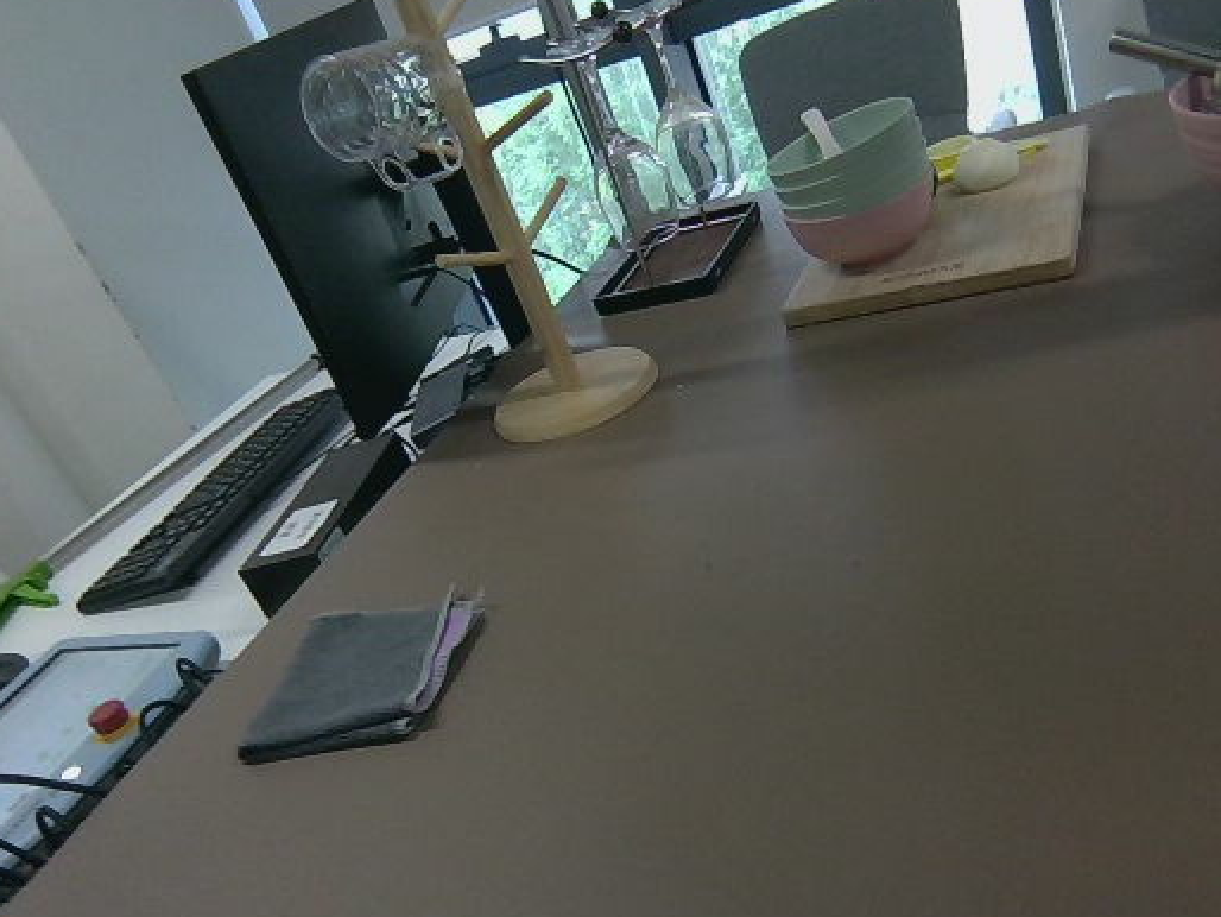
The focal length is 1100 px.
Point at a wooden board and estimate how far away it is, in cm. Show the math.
Position in the image: (1013, 236)
Endpoints: (826, 320), (1081, 193)
Span in the image = sqrt((1081 - 826)**2 + (320 - 193)**2) = 285 px
Actual span ~ 24.7 cm
Depth = focal length * actual span / span in the image = 1100 * 24.7 / 285 = 95.3 cm
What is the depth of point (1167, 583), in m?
0.53
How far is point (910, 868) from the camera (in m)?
0.44
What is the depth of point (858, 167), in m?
0.88
